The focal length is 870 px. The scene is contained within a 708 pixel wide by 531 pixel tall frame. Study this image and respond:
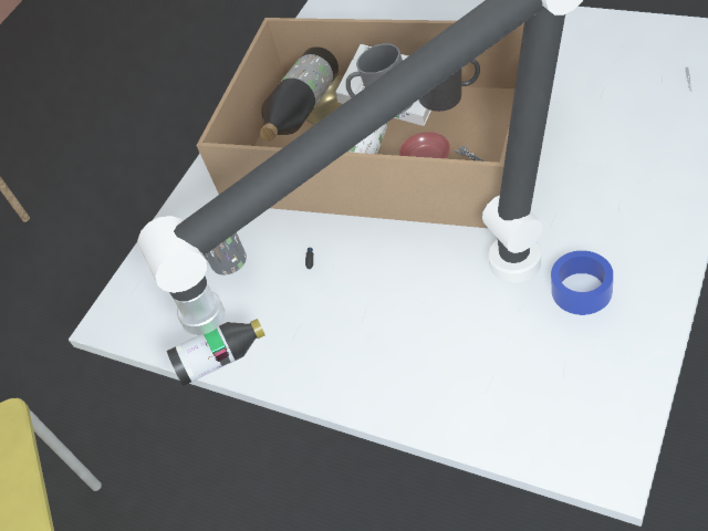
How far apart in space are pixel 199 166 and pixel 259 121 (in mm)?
165

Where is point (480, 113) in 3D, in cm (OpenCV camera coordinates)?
(26.8, -32.1, 184.0)

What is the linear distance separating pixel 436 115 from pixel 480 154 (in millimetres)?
158

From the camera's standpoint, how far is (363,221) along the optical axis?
171.6 cm

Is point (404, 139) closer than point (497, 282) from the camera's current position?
No

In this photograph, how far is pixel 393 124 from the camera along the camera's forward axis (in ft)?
6.139

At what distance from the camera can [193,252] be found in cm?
114.6

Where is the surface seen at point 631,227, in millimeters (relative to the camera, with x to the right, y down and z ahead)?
(503, -69, 1582)

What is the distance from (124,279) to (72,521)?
37.79 inches

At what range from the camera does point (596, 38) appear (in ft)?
6.307

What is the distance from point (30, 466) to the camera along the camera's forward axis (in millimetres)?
1949

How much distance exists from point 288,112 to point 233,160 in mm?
142

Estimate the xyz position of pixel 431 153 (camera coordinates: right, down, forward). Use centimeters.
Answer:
(16.0, -23.0, 178.8)

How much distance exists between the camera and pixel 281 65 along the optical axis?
78.87 inches

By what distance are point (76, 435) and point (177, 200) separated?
3.356ft

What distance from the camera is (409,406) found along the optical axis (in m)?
1.440

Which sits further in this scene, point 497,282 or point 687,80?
point 687,80

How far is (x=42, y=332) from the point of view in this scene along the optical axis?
2.810 metres

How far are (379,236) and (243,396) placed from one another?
40.8 cm

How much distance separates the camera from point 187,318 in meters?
1.252
